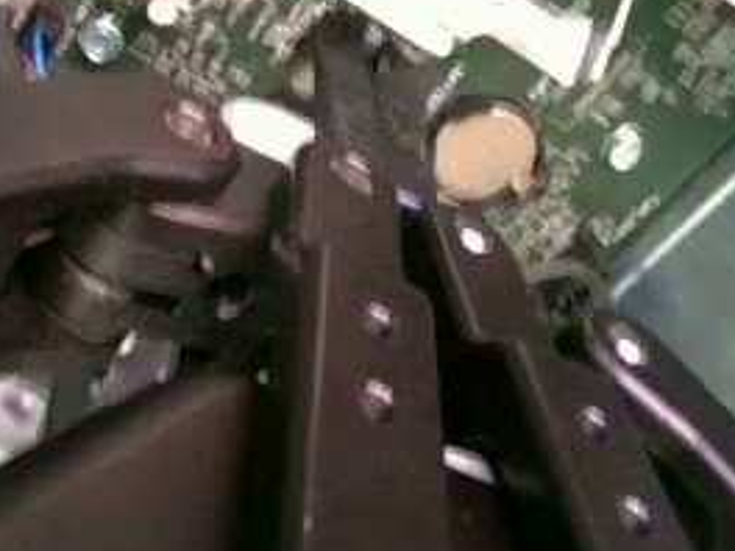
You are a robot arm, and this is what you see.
The camera's distance to pixel [519, 215] comes out to 225 millimeters.
Of the pair pixel [469, 118] and pixel [560, 388], the one farther out is pixel [469, 118].
Along the camera's viewing axis, pixel [160, 324] is 113 millimeters out.
Of pixel [235, 79] and pixel [513, 521], nearest the camera position is pixel [513, 521].
Pixel [625, 82] sits 209 millimeters from the camera.
Pixel [560, 388] and pixel [519, 215] sit about 126 millimeters from each other.
